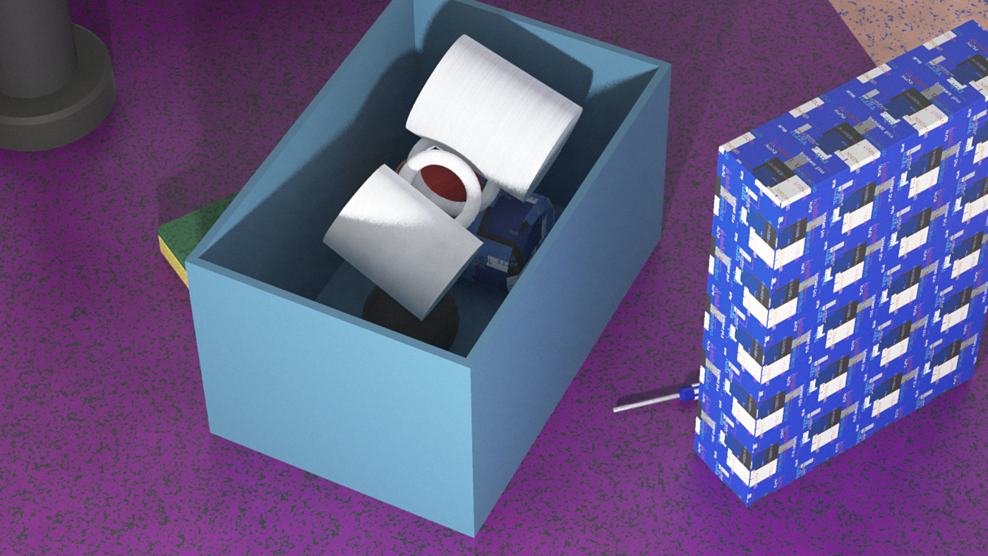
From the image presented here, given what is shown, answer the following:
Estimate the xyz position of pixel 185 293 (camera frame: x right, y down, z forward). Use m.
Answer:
(-0.220, 0.011, 1.727)

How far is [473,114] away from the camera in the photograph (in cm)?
160.8

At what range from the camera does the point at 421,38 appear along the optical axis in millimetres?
1723

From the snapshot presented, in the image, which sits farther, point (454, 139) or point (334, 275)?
point (334, 275)

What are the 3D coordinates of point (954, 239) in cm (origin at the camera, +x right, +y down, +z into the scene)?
(29.0, -2.4, 152.9)

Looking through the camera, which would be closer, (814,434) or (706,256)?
(814,434)

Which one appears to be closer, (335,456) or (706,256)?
(335,456)

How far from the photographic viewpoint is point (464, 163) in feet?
5.315

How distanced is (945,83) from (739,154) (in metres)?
0.140

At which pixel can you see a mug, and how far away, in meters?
(408, 233), 1.575 meters

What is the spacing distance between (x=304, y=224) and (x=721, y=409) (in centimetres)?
31.5

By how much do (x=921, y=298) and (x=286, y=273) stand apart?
42.8 centimetres

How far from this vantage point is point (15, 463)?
1.624 m

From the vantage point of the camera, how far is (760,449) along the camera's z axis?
155.4cm

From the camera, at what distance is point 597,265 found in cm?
163.2

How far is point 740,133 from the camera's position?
1.833 m

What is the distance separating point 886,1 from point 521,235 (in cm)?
180.7

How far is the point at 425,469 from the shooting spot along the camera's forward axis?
61.05 inches
